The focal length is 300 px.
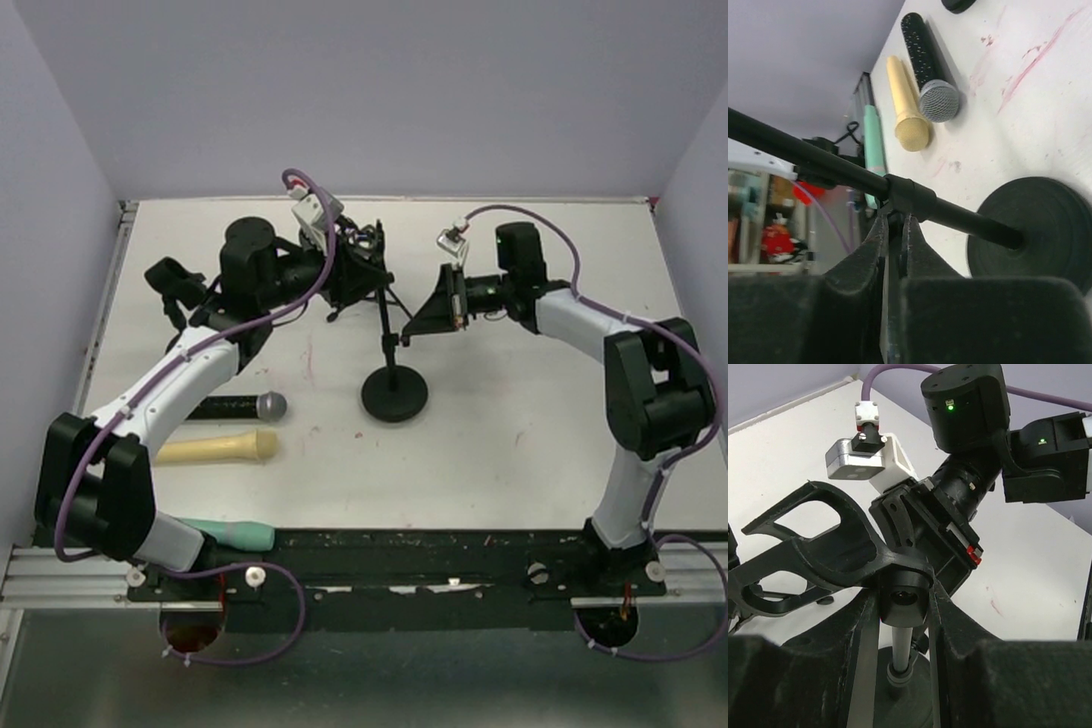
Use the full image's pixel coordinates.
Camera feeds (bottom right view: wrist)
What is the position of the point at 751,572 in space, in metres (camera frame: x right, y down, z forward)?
(-0.051, 0.008, 0.096)

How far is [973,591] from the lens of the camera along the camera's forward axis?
498mm

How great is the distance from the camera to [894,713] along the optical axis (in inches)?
13.42

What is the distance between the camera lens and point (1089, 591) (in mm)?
589

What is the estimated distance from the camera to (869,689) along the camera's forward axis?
0.100m

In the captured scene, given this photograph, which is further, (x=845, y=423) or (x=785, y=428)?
(x=845, y=423)

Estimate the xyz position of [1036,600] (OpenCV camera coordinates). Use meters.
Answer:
(0.231, 0.099, 0.531)

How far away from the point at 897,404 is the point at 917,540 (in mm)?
648

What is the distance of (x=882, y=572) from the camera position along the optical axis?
0.119 meters

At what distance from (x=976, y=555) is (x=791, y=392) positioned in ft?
1.909

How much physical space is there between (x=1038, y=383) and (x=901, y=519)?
542mm

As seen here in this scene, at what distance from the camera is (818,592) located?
11.1 centimetres

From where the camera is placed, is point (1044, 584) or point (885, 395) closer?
point (1044, 584)

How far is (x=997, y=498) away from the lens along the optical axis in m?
0.660

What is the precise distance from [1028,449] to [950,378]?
0.093m

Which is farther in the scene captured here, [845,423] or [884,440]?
[845,423]

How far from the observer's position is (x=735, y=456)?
1.656 ft
